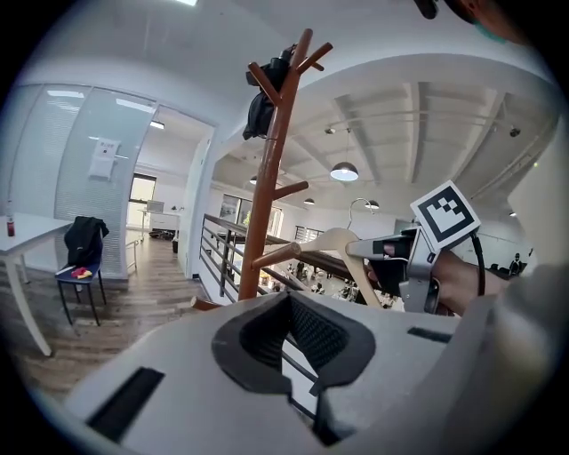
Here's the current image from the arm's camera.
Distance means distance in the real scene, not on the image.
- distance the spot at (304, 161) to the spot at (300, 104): 2.29 m
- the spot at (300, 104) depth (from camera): 2.20 m
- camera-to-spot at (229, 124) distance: 1.76 m
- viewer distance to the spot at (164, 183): 2.71 m
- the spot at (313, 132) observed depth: 3.01 m
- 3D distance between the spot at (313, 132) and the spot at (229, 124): 2.18 m
